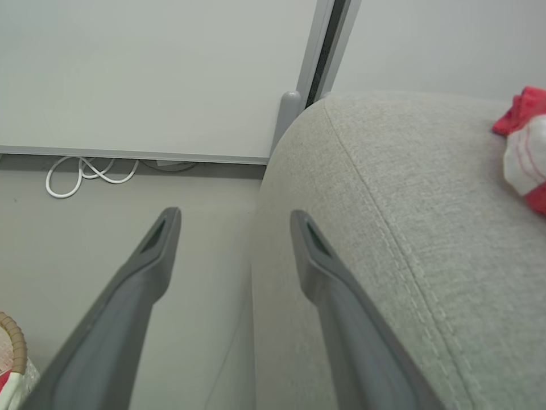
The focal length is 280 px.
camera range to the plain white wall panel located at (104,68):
465 millimeters.
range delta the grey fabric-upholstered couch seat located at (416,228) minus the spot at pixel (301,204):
-73 millimeters.
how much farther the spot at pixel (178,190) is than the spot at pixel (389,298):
501 millimeters.
